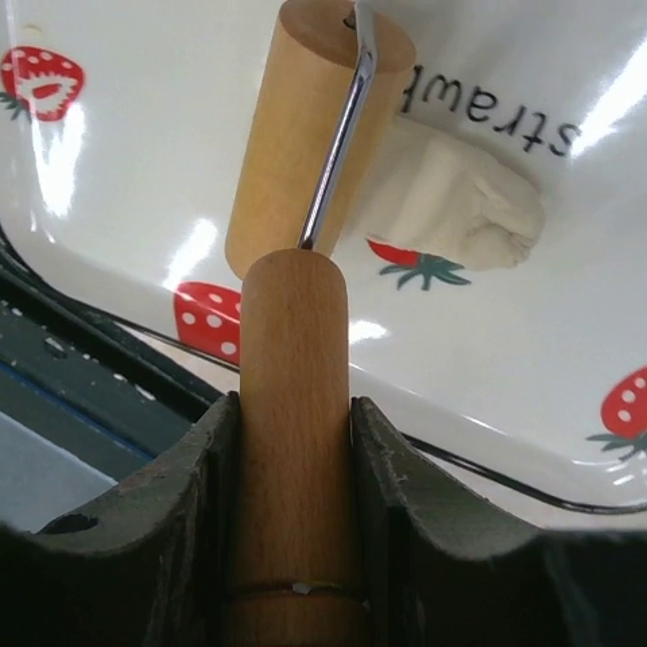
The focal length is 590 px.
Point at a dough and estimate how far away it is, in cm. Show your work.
Location: (446, 205)
Edges: (434, 254), (473, 147)
Size in pixels = √((473 − 434)² + (254 − 147)²) = 114 px
Physical size ≈ 4.3 cm
Depth = focal length × physical size ÷ size in pixels = 590 × 4.3 ÷ 114 = 22.3 cm
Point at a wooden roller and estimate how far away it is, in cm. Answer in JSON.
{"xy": [312, 59], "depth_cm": 14.9}
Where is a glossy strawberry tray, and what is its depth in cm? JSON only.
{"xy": [589, 370], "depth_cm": 25.2}
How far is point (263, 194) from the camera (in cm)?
18.4
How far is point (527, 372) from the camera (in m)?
0.262
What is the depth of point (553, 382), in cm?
26.2
